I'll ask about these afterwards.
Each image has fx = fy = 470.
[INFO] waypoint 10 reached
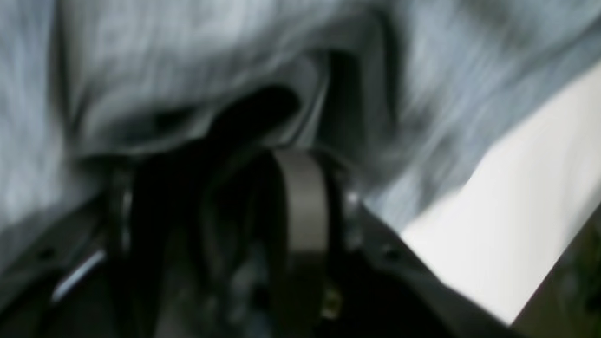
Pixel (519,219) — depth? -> 25.4 cm
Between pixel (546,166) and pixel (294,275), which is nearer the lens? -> pixel (294,275)
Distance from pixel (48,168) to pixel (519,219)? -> 22.5 cm
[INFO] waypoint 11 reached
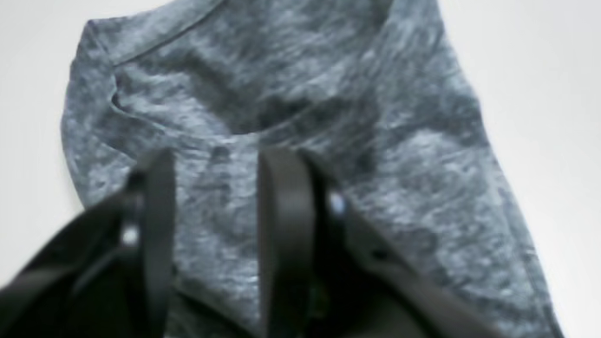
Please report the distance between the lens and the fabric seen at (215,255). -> 19.3 cm
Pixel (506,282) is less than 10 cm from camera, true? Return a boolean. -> false
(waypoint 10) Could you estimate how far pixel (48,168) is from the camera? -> 10.9 cm
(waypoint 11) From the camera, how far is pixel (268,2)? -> 21.6 cm
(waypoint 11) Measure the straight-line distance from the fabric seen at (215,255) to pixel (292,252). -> 11.1 cm
